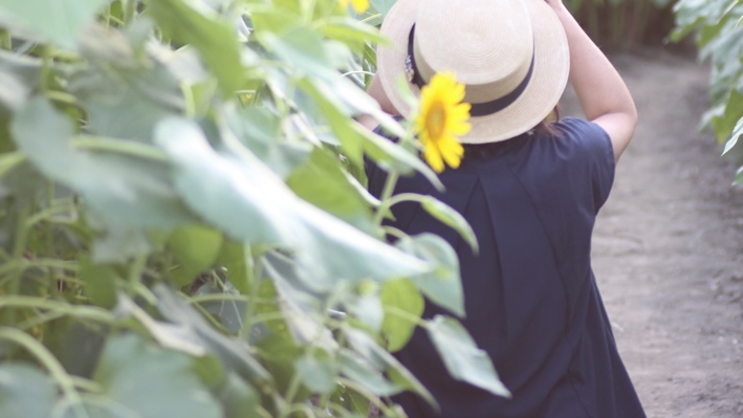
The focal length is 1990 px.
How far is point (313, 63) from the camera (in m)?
1.996
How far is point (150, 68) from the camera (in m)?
2.045
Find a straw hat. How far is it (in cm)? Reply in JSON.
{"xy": [477, 50], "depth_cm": 282.5}
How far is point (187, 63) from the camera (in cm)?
206.1
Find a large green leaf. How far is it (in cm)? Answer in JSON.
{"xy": [271, 210], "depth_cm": 188.9}
